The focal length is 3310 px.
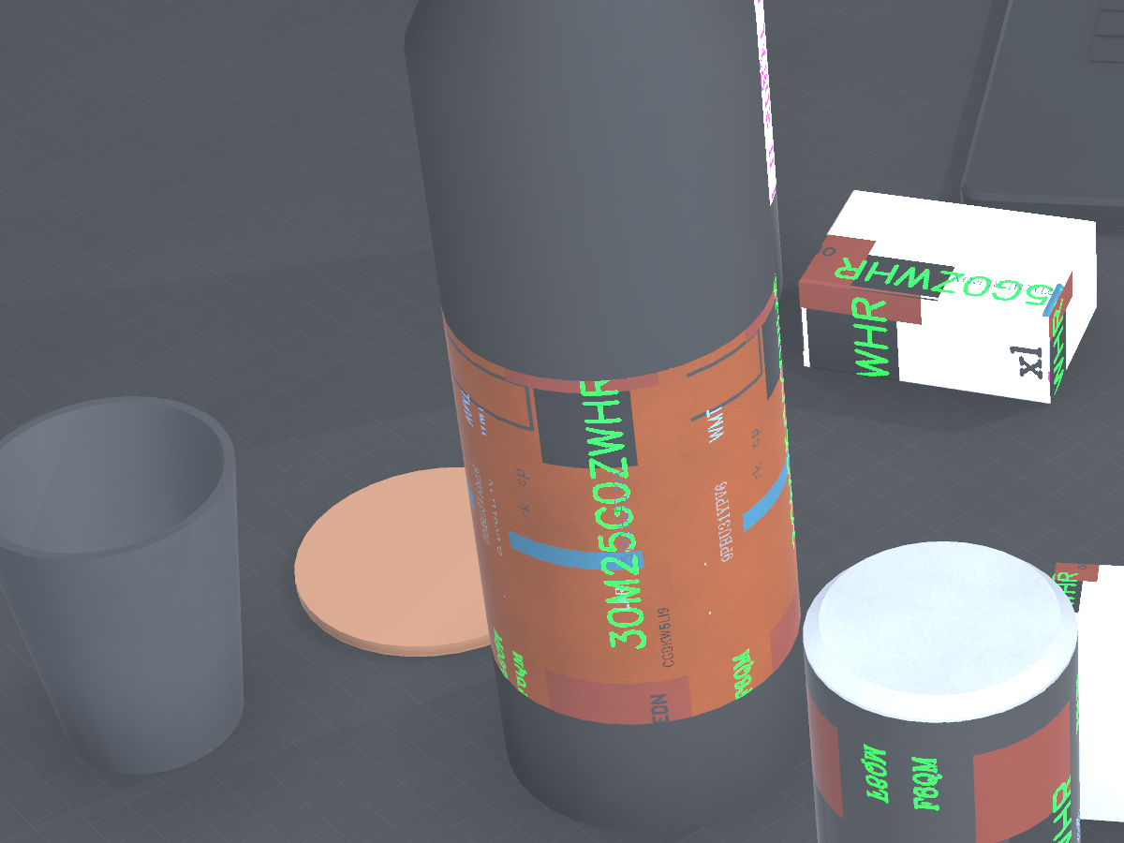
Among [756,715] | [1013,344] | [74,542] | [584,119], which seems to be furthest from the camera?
[1013,344]

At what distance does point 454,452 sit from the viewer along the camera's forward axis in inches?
42.41

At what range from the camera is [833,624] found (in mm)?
798

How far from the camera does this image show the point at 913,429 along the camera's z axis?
106.3 centimetres

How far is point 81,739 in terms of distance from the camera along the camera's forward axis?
3.157ft

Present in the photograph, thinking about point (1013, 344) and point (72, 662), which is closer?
point (72, 662)

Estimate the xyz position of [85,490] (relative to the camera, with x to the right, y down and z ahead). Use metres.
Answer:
(-0.140, 0.020, 0.973)

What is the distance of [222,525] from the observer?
92.7 centimetres

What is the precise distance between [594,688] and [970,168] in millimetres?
341

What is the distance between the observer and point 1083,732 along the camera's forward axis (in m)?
0.894

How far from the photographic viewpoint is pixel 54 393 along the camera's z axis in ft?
3.700

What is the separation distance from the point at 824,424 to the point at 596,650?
0.680 feet

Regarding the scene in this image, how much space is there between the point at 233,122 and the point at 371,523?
0.893 feet

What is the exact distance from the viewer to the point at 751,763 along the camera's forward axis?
0.921 m

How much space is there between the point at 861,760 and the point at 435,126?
186mm

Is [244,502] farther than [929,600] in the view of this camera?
Yes

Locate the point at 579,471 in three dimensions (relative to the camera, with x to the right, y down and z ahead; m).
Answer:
(0.004, 0.013, 0.851)
